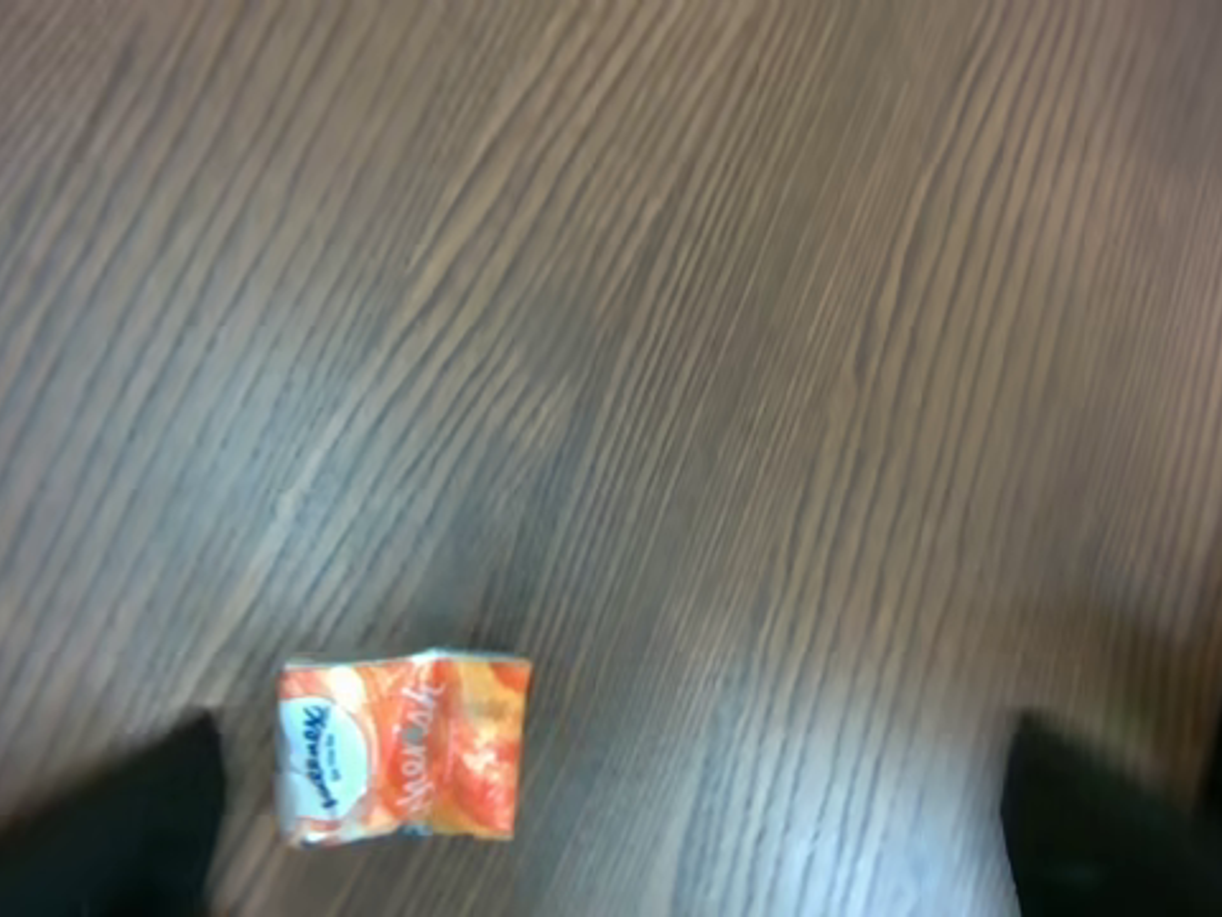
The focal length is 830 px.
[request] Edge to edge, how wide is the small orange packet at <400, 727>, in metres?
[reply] 0.048
